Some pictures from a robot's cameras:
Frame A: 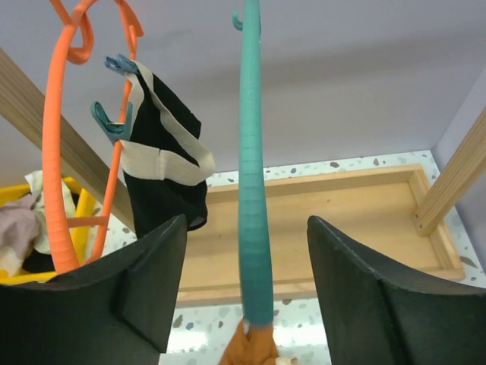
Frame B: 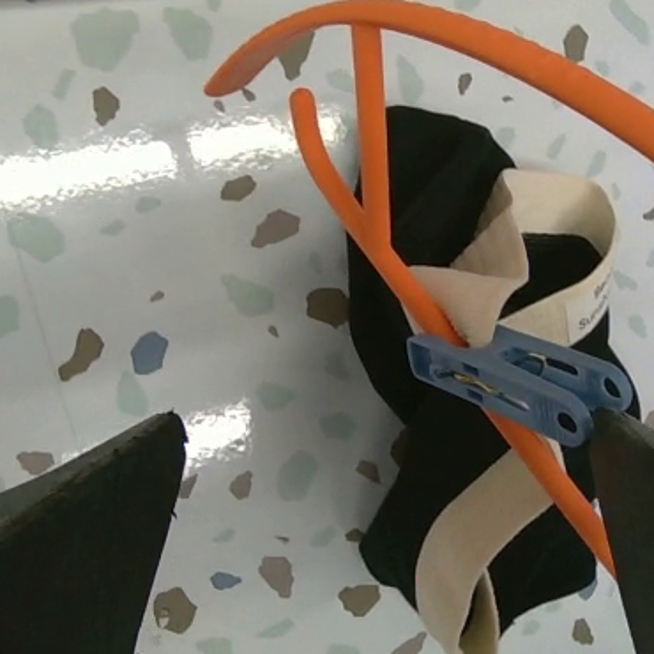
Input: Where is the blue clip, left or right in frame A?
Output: Left
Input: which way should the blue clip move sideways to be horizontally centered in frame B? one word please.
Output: Left
